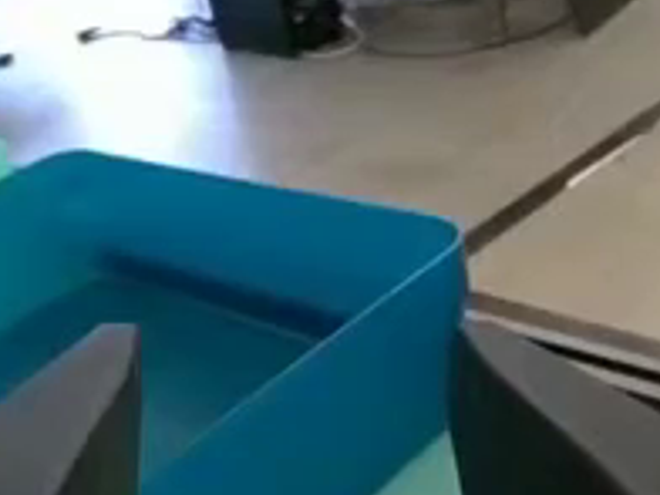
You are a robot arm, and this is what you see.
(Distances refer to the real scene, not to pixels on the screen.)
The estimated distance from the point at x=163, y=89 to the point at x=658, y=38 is 1.54 m.
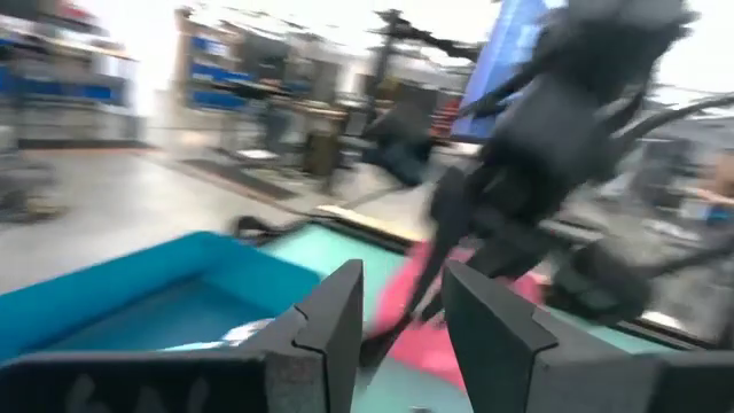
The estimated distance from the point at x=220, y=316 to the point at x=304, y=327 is 0.41 m.
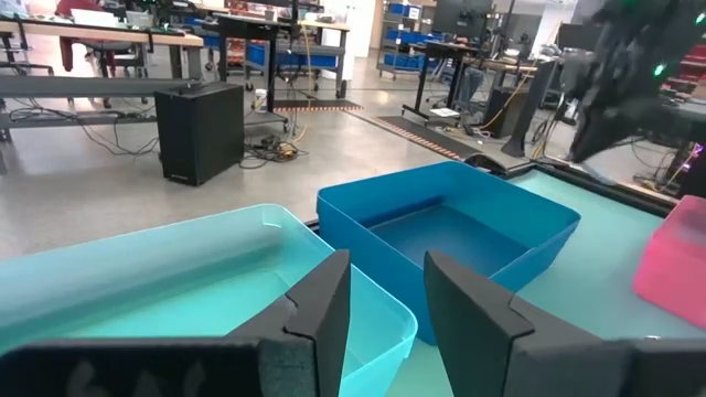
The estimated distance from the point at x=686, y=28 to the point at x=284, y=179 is 2.37 m.
